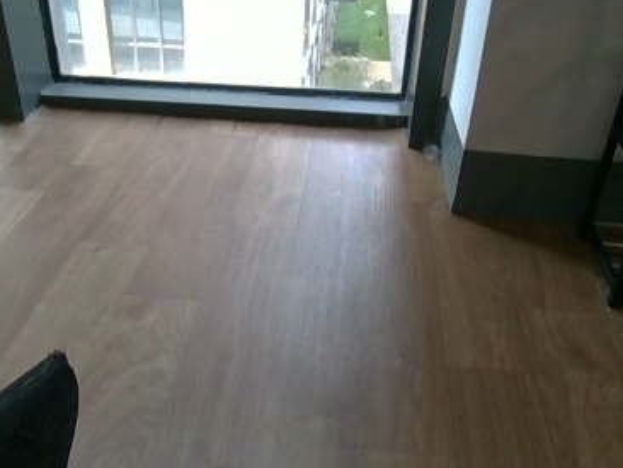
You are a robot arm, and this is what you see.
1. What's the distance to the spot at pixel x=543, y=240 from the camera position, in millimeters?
1043 mm
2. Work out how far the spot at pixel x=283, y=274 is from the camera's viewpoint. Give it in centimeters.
94.5 cm
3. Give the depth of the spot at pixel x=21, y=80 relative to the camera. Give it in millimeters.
1421 mm
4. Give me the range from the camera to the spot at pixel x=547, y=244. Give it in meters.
1.034 m
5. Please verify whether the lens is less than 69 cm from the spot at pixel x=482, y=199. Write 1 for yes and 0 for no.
0
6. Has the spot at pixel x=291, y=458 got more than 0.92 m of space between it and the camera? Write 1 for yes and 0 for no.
0
